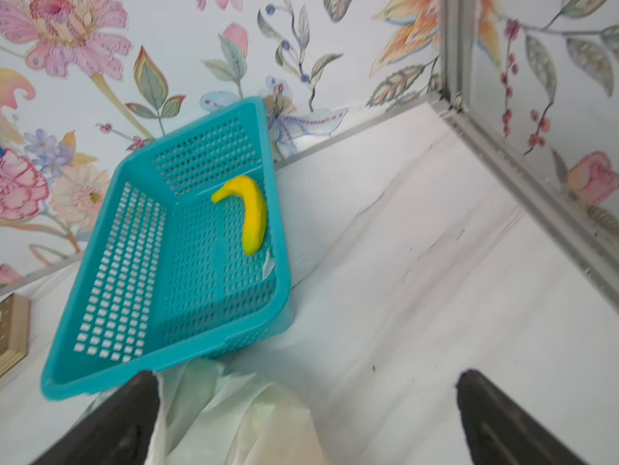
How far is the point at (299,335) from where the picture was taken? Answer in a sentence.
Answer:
The distance between the lens and the point at (299,335) is 34.7cm.
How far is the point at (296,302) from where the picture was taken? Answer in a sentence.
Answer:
The distance between the lens and the point at (296,302) is 36.8cm.
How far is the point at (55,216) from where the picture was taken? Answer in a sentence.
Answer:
The distance between the lens and the point at (55,216) is 55.7cm.
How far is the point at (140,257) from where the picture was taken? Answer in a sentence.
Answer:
The distance between the lens and the point at (140,257) is 44.5cm.
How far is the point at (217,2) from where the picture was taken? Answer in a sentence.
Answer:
The distance between the lens and the point at (217,2) is 38.1cm.
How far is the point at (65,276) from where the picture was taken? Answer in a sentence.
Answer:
The distance between the lens and the point at (65,276) is 55.5cm.
